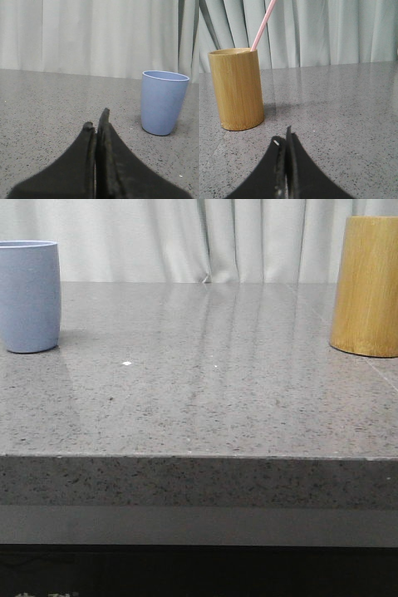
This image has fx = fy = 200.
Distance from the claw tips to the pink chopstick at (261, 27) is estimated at 26.2 centimetres.
